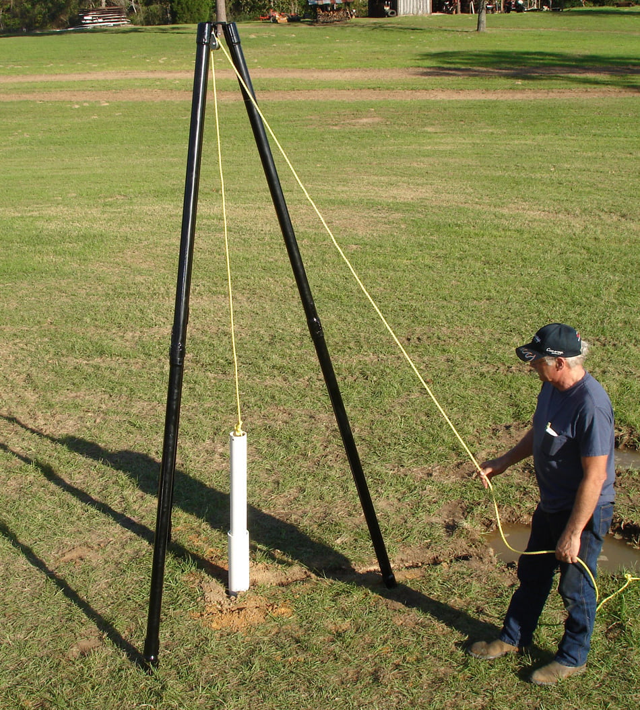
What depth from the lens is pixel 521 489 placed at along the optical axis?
5.00 m

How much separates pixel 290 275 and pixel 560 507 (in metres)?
6.08

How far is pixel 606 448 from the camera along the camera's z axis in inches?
123

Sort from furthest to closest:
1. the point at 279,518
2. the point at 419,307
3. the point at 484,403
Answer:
the point at 419,307 > the point at 484,403 > the point at 279,518

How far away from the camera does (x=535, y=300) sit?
26.7ft

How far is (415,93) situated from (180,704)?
23622mm

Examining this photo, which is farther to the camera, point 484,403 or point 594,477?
point 484,403

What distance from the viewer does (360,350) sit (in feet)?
23.1

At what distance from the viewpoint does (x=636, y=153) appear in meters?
15.9

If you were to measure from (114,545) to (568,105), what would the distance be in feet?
68.2

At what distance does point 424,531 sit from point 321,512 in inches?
25.1

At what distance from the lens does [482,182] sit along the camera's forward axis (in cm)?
1359

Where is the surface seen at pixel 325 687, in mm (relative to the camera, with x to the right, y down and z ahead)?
(22, 1479, 3461)

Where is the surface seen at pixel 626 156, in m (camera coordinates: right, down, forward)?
(6.13, -3.97, 15.58)

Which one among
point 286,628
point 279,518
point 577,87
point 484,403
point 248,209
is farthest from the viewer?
point 577,87

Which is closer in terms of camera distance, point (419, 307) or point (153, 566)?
point (153, 566)

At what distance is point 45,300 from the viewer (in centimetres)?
839

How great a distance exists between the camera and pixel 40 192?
13.5 metres

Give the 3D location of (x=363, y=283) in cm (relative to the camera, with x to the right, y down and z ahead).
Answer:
(49, -80, 871)

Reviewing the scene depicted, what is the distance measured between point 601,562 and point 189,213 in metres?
2.95

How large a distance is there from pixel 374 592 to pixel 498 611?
2.09ft

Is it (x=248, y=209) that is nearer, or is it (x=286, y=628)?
(x=286, y=628)

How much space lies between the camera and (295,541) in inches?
178
